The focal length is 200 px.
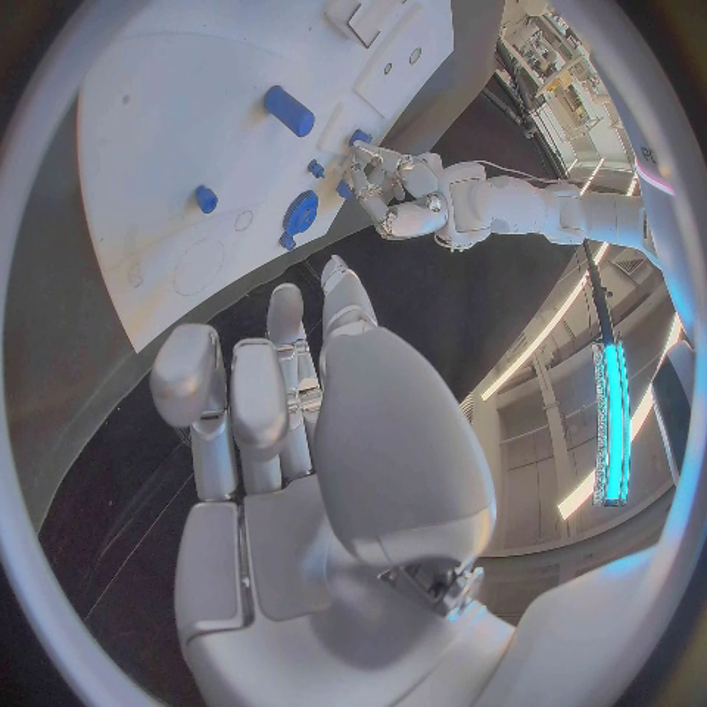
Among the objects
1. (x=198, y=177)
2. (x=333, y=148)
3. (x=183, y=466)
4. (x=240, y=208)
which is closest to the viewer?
(x=198, y=177)

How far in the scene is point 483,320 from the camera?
103.2 centimetres

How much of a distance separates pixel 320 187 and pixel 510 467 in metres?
3.165

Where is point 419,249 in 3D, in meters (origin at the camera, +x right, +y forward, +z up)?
(0.392, 0.981, 0.451)

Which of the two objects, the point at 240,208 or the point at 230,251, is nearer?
the point at 240,208

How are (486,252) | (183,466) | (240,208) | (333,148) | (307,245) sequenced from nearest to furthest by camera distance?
(240,208) < (333,148) < (307,245) < (183,466) < (486,252)

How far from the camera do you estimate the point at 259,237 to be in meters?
0.229

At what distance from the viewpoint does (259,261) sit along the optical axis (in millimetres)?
270

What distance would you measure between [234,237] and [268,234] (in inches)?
2.49

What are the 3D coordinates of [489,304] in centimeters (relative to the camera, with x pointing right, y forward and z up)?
(85.3, 99.1, 23.6)

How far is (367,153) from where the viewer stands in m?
0.201

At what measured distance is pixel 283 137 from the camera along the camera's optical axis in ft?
0.421

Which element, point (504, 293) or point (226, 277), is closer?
point (226, 277)

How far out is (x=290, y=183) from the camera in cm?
19.8

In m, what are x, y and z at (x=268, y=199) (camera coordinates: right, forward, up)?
(-0.088, 0.189, 0.139)

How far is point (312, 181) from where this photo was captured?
0.231 m

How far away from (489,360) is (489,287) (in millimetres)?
383

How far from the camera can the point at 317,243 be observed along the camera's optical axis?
1.393 ft

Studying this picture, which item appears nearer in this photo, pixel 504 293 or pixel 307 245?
pixel 307 245

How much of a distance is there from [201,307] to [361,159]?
0.260 meters

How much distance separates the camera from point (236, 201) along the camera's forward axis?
0.466 feet

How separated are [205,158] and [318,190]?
20.6 cm

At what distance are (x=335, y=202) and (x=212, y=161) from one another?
281mm
